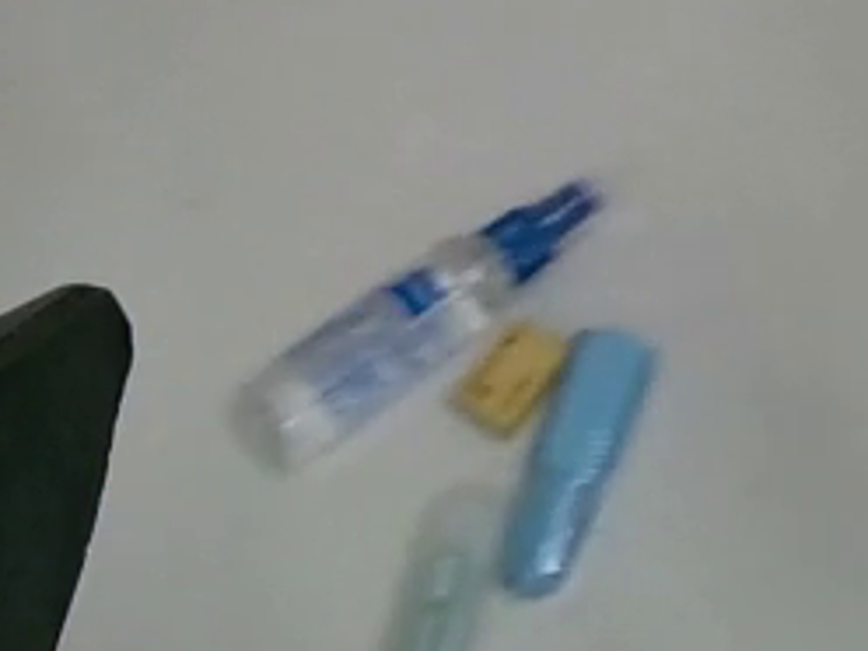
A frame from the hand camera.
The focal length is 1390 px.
- Loading items starting from the right side of the image, is the bottle located at (369, 355) loaded before or after the blue cap located at (533, 232)?
A. before
B. after
- B.
- Turning the picture a quarter turn counterclockwise, is the bottle located at (369, 355) then above or below the blue cap located at (533, 232)?
A. below
B. above
- A.
- Trimming the image from the bottom edge upward, which of the bottle located at (369, 355) or the blue cap located at (533, 232) stays visible longer?
A. the bottle
B. the blue cap
- B.
